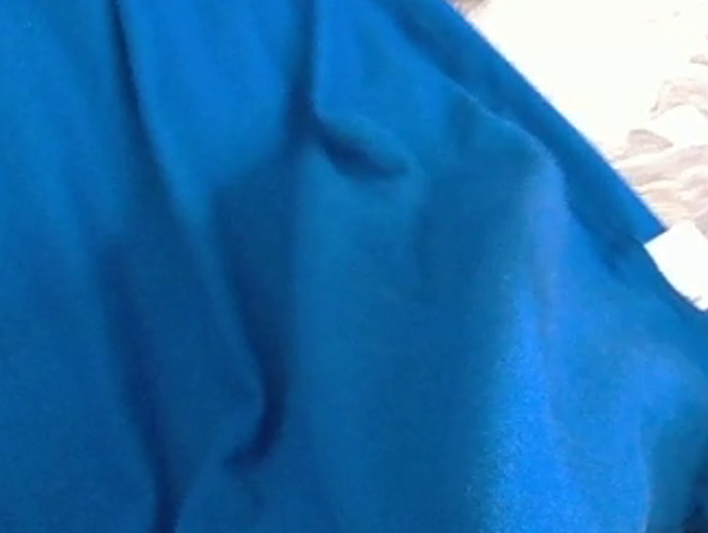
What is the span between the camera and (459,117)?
310 mm

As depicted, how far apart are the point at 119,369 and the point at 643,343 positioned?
16.7cm

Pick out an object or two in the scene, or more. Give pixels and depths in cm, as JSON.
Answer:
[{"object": "blue cloth", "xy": [147, 316], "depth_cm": 27.1}, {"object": "small white label", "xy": [695, 266], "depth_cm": 30.2}]

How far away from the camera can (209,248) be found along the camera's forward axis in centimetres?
27.7

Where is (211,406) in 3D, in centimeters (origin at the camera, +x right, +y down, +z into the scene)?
(-4.2, 4.2, 26.1)

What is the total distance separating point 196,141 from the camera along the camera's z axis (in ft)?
0.96

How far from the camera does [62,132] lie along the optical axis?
28.3cm

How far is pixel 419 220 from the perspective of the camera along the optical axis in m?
0.27

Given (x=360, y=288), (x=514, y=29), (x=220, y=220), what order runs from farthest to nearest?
1. (x=514, y=29)
2. (x=220, y=220)
3. (x=360, y=288)

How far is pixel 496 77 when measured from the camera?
0.33 metres

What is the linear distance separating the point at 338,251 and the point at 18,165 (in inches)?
3.93

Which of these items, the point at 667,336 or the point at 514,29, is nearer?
the point at 667,336

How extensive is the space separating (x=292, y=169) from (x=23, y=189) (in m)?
0.08

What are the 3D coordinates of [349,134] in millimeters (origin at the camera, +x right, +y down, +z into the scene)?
(-1, -43, 291)

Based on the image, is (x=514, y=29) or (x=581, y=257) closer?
(x=581, y=257)

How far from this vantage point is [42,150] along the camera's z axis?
27.9 cm

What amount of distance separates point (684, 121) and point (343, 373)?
22.6cm

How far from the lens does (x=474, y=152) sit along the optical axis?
11.61 inches
